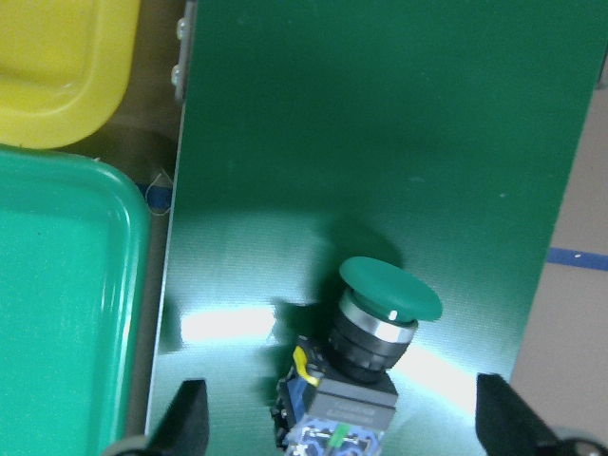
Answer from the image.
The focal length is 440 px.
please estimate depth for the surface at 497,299 7.1 in
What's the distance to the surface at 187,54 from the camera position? 5.6 in
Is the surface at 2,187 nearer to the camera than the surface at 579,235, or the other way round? the surface at 2,187
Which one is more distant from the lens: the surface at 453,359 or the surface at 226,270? the surface at 453,359
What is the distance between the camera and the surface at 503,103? 6.4 in
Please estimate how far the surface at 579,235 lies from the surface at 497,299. 5.0 in
